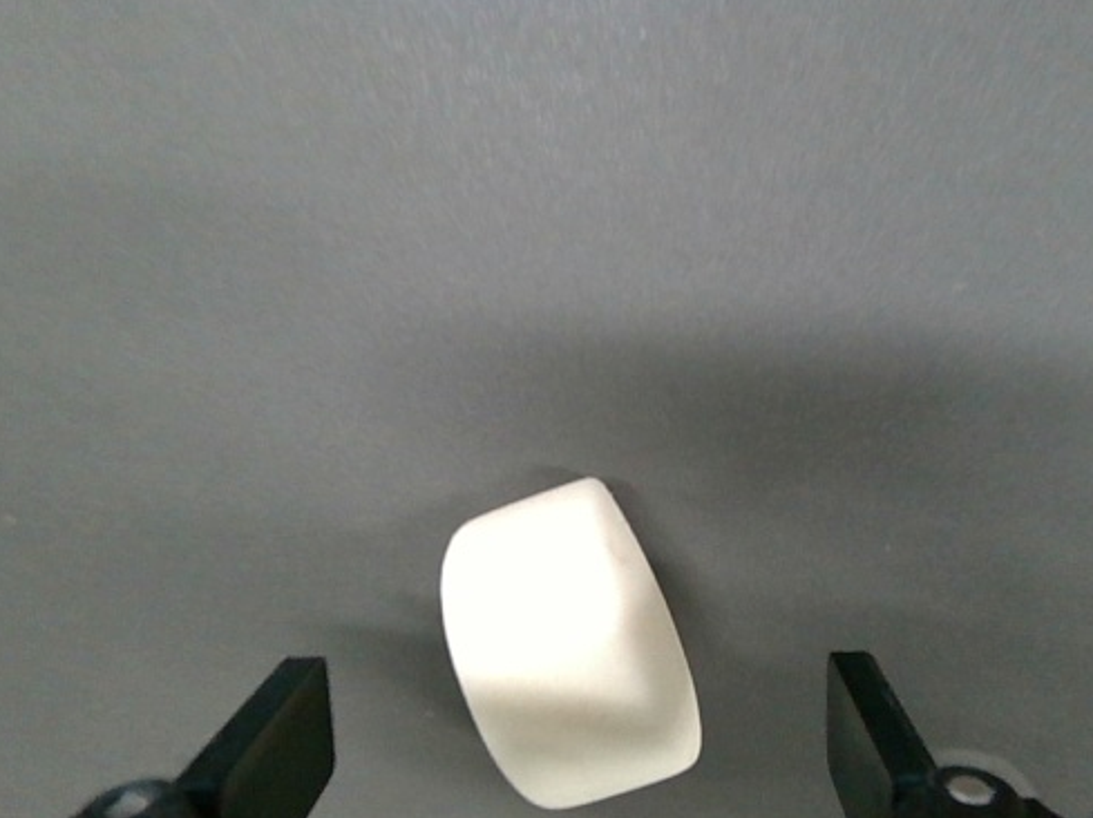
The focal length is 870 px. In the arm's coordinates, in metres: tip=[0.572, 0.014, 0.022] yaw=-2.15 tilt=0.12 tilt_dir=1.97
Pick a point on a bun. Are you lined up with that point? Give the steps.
Bun: pixel (573, 644)
Going straight down, the gripper lands at: (582, 712)
Error right in the picture ≈ 0.000 m
Error up in the picture ≈ 0.018 m
Picture right, in the arm's axes = (cos(yaw), sin(yaw)) = (cos(-2.15), sin(-2.15)) = (-0.547, -0.837)
Picture up, in the arm's axes = (-sin(yaw), cos(yaw)) = (0.837, -0.547)
Move = error right × picture right + error up × picture up = 0.000 × (-0.547, -0.837) + 0.018 × (0.837, -0.547) = (0.015, -0.010) m
New position = tip + move = (0.572, 0.014) + (0.015, -0.010) = (0.587, 0.004) m
Distance to move = √(0.015² + (-0.010)²) = 0.018 m
Lined up (within 0.02 m)? 0.018 < 0.02, so yes
